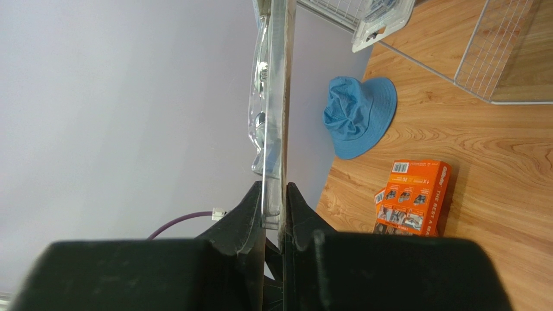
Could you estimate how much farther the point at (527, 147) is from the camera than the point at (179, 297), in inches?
12.5 inches

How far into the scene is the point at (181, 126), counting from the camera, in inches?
30.4 inches

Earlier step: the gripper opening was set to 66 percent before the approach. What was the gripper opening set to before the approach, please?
66 percent

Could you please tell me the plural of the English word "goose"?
Geese

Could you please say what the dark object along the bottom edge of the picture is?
The robot's gripper

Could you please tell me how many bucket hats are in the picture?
There is one bucket hat.

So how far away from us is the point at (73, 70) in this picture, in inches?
27.2 inches

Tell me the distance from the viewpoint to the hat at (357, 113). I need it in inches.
26.0 inches

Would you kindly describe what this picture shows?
A dark gripper holds a clear plastic package in front of a wooden surface with a blue bucket hat, an orange box and white wire racks, beside a pale wall.

